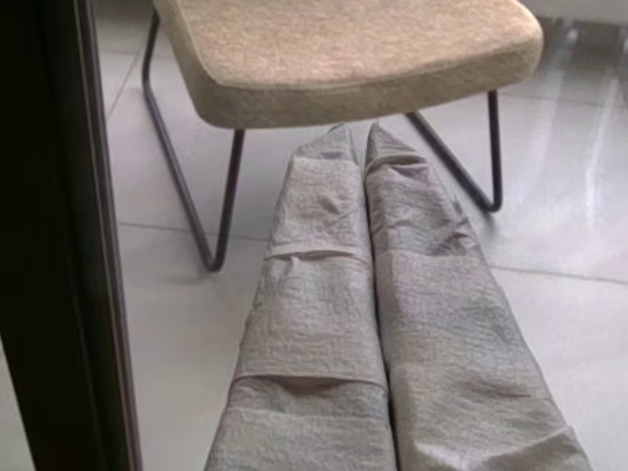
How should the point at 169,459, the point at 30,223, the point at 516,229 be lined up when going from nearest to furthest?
the point at 30,223, the point at 169,459, the point at 516,229

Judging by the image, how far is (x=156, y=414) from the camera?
1395 mm

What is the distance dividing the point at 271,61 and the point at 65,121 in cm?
80.3

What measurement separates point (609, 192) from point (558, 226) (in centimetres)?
15.7

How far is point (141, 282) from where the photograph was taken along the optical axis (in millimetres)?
1563

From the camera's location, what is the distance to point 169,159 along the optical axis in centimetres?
177.4

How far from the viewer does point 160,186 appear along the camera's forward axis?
172.4 cm

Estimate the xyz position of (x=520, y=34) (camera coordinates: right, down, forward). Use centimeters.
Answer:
(34.8, -33.3, 148.4)

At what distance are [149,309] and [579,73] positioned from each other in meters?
1.162

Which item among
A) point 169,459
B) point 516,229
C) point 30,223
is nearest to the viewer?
point 30,223

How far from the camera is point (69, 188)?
26.07 inches

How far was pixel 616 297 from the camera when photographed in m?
1.596

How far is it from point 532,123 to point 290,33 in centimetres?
70.3

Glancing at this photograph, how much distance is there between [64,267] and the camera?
710 mm

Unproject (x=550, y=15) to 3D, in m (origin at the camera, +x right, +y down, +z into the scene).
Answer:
(0.566, -0.520, 2.111)

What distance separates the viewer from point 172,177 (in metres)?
1.738

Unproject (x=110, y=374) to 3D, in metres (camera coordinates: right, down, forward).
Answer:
(-0.194, 0.136, 0.835)

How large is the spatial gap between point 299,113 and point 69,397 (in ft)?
2.189

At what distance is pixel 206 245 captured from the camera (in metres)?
1.606

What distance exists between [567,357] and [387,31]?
2.066 feet

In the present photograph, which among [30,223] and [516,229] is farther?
[516,229]

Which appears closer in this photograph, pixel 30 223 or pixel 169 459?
pixel 30 223
